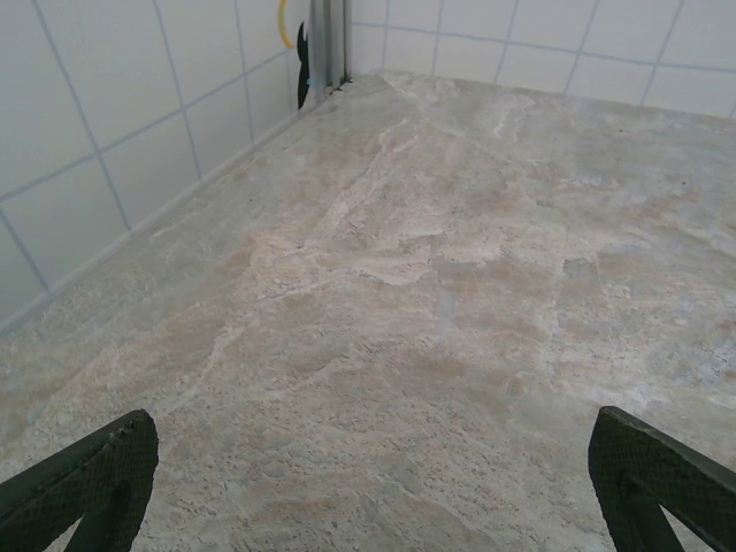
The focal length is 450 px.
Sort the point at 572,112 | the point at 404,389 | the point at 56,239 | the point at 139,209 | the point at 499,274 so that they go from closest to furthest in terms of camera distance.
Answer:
the point at 404,389
the point at 499,274
the point at 56,239
the point at 139,209
the point at 572,112

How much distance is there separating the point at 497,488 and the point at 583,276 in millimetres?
133

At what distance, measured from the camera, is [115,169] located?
12.16 inches

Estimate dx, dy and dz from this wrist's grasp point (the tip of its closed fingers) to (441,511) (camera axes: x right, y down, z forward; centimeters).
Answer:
(2.3, 4.4, 5.2)

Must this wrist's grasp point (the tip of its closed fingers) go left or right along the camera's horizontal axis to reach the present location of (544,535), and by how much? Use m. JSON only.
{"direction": "right", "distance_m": 0.055}

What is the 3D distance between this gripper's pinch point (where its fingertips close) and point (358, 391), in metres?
0.089

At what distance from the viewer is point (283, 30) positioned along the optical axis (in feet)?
1.482

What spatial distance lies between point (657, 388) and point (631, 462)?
12.9 centimetres

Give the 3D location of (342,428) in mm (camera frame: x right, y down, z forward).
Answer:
(-9, 57, 170)

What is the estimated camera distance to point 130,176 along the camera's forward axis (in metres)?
0.322

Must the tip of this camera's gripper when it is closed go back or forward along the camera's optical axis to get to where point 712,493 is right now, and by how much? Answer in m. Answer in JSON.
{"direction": "back", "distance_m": 0.033}

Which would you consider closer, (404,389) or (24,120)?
(404,389)

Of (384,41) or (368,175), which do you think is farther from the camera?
(384,41)

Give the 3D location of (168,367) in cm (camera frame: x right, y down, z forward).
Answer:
(-8.4, 3.8, 19.0)

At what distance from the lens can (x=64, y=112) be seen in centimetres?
26.6

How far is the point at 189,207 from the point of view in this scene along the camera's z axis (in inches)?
11.26

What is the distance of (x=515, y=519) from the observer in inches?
5.75

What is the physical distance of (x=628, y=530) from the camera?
82 mm

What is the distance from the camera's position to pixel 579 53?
0.448 m

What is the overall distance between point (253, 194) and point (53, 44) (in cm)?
13.5

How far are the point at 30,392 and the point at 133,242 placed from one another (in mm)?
102

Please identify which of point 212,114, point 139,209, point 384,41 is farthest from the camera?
point 384,41

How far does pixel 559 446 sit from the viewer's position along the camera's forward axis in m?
0.165

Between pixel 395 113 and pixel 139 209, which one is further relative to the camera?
pixel 395 113

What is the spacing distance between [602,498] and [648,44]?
1.573 ft

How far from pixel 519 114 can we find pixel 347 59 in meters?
0.229

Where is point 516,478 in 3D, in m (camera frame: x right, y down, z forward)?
(0.052, 0.070, 0.156)
